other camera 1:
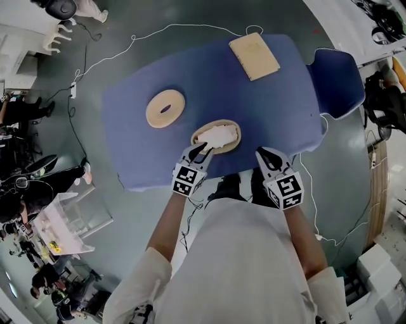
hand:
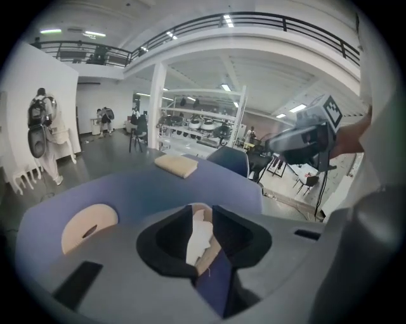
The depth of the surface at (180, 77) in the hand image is 2.91 m.
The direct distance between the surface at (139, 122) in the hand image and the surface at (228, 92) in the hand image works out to 2.74 m.
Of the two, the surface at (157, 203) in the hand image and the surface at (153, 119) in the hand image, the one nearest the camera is the surface at (157, 203) in the hand image.
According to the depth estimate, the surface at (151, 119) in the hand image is 2.22 m from the camera.
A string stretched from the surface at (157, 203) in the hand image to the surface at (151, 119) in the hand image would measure 2.52 m.
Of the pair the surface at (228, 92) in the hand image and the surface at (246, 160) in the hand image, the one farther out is the surface at (228, 92) in the hand image.
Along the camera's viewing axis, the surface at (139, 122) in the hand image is 2.65 m out.
